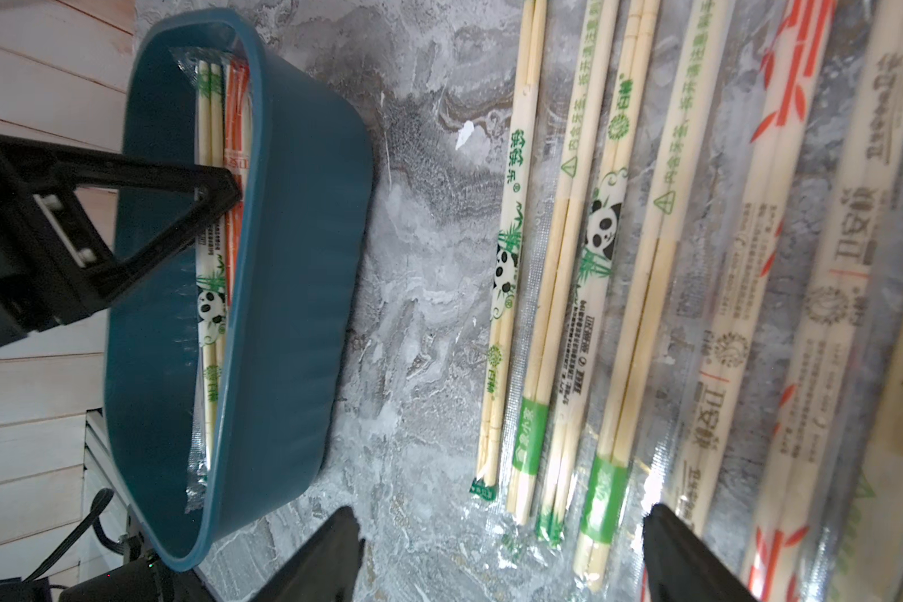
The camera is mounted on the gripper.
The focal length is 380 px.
Suppose a robot drags the shallow dark teal plastic tray at x=308, y=188 a little to the right. Relative to the image, is that away from the centre or toward the centre? Toward the centre
Which way should I slide the crop box to centre the shallow dark teal plastic tray at x=308, y=188, left or right? Left
